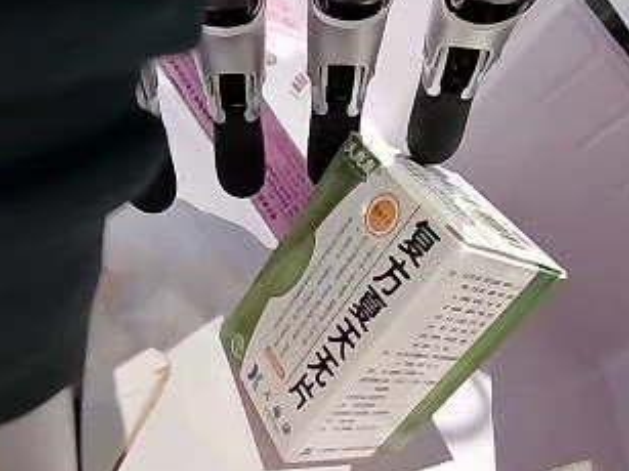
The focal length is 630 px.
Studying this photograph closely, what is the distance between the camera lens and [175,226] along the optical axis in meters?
0.168

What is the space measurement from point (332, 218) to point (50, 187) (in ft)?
0.286

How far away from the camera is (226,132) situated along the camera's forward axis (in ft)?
0.492

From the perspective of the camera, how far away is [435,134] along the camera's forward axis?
0.475 feet

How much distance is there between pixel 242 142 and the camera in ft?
0.502

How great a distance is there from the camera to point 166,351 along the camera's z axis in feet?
0.464

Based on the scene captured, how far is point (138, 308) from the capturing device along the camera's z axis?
143mm

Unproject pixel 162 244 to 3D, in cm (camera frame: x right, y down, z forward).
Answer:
(-3.9, 0.3, 16.1)

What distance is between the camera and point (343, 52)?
13.2 cm

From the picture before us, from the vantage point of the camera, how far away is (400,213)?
0.115 meters

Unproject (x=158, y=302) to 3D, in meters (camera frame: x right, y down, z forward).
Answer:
(-0.037, 0.016, 0.149)

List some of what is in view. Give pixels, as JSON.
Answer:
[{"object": "green-and-white medicine box", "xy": [390, 310]}]
